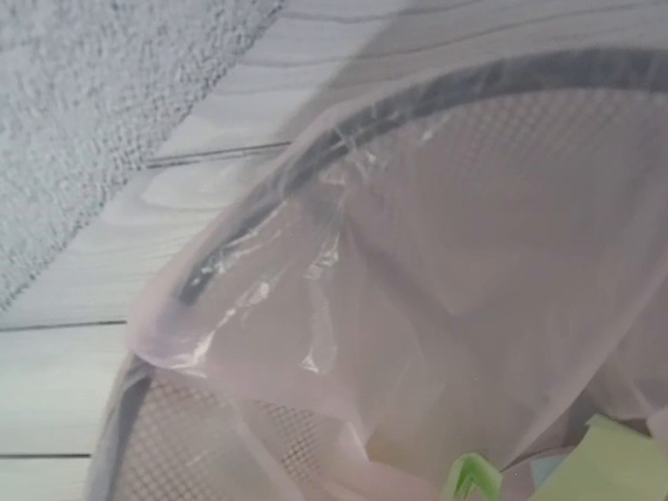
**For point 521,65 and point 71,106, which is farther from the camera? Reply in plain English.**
Out of point 521,65 and point 71,106, the one further from the camera is point 71,106.

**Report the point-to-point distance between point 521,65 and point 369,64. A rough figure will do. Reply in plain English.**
A straight line from point 521,65 to point 369,64 would be 149 millimetres long.

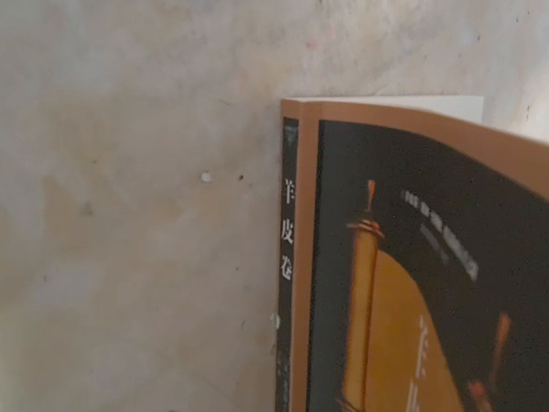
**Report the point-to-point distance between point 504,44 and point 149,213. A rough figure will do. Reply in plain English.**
A straight line from point 504,44 to point 149,213 would be 257 millimetres long.

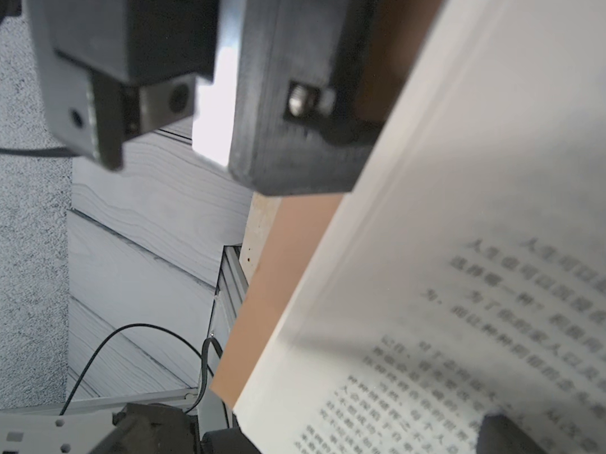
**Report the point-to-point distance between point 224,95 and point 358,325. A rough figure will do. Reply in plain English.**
A straight line from point 224,95 to point 358,325 would be 69 millimetres long.

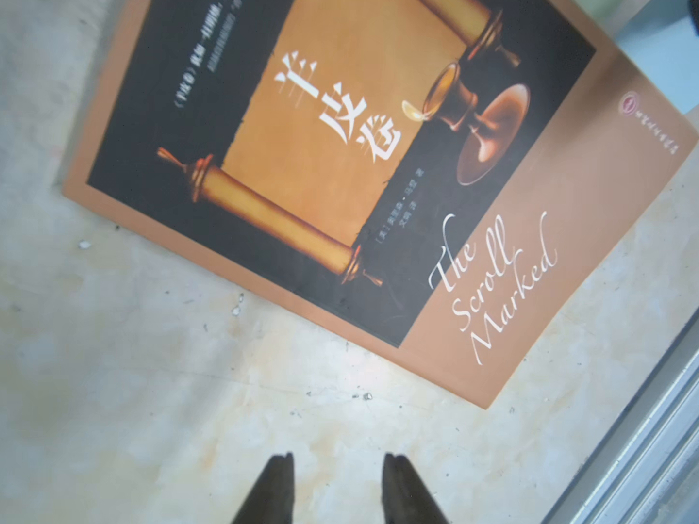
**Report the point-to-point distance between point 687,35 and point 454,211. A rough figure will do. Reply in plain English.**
A straight line from point 687,35 to point 454,211 would be 109 millimetres long.

